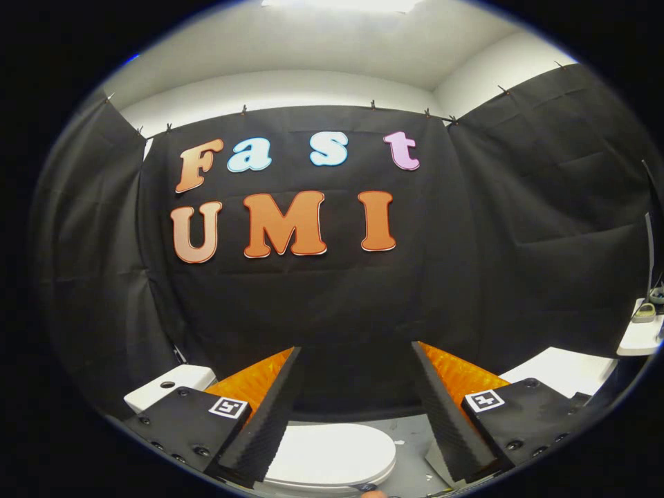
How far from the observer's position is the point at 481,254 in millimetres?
1081

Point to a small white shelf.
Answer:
(639,335)

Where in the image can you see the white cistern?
(169,387)

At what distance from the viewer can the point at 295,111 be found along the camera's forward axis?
1233mm

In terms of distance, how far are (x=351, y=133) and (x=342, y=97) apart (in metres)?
0.605

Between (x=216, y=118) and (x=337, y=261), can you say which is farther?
(x=216, y=118)

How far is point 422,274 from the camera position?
1.079 metres

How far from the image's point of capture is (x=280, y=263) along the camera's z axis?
40.63 inches

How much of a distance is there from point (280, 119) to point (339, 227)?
0.931 meters

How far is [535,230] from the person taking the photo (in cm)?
77.4

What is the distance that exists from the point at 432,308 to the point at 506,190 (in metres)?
0.877

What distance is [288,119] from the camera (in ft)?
3.969

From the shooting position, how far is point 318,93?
4.602 feet

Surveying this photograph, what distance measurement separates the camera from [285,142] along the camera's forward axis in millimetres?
1158

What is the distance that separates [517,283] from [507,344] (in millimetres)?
398

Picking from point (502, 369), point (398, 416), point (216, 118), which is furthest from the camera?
point (216, 118)

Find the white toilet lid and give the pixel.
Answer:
(331,454)

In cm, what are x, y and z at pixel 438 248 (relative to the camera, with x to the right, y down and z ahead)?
(56.0, -0.6, 110.1)

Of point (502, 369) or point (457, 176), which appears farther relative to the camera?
point (457, 176)

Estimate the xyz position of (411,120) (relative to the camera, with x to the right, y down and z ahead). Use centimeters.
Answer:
(54.3, -108.3, 131.1)
